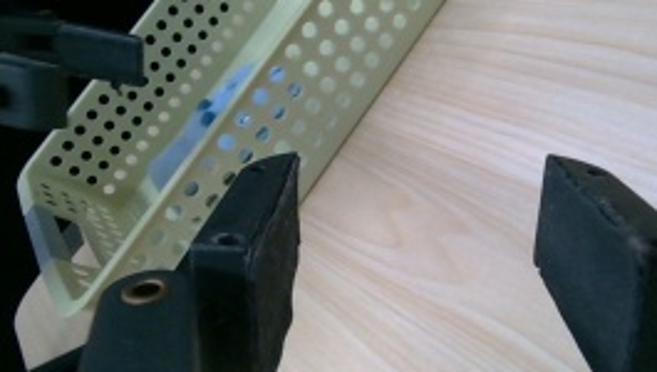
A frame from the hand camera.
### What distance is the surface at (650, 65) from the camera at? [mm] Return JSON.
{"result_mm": 228}

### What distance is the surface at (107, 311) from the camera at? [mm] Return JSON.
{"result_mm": 66}

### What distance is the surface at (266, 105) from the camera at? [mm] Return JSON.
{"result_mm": 292}

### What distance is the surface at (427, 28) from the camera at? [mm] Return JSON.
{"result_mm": 339}

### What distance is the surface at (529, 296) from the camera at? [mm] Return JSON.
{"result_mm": 218}

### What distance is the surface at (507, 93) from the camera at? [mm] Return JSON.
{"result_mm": 274}

